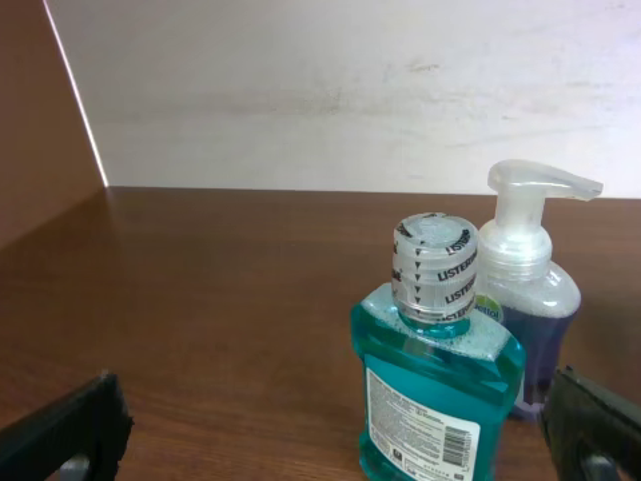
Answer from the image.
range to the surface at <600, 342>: 33.3cm.
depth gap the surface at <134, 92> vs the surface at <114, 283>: 17.6cm.
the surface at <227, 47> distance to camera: 58.1cm.
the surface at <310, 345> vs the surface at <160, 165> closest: The surface at <310, 345>.
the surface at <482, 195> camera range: 59.4cm.
